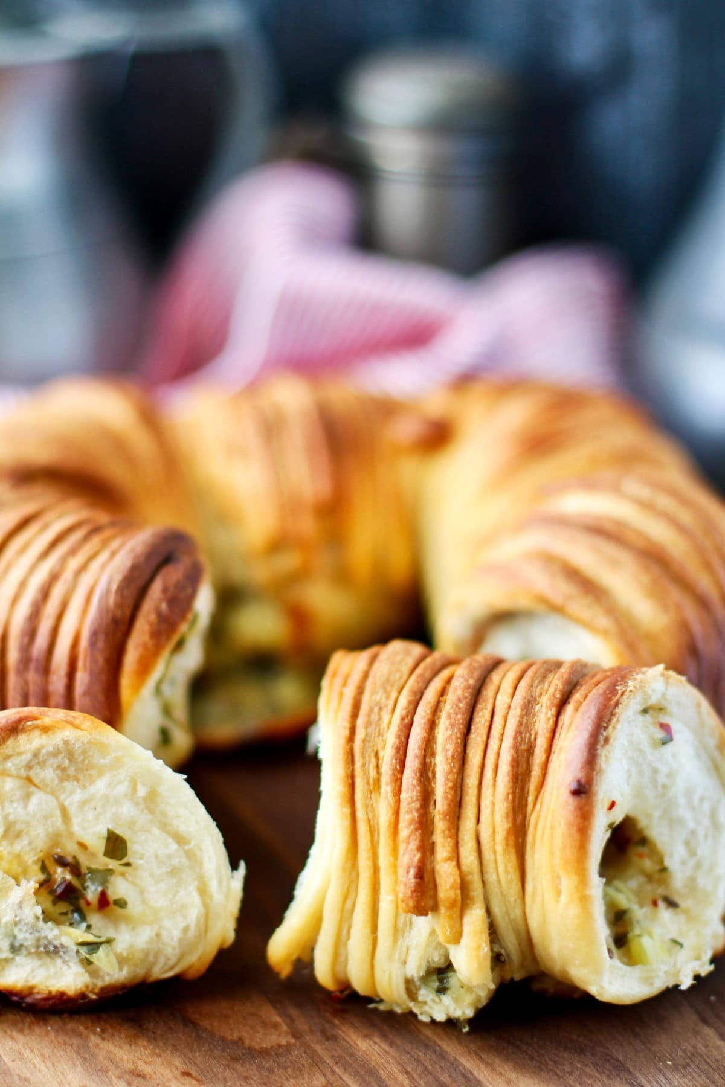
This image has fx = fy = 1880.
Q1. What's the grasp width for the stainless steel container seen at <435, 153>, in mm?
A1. Roughly 68 millimeters.

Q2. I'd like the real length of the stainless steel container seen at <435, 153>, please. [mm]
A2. I'd guess 100 millimeters.

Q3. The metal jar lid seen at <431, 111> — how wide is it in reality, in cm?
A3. Something like 7.4 centimeters.

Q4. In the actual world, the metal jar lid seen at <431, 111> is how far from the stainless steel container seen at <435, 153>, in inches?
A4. Best guess: 0.8 inches.

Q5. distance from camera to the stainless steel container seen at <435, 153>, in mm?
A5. Its depth is about 807 millimeters.

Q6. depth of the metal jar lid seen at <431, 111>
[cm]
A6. The camera is 79.6 centimeters from the metal jar lid seen at <431, 111>.

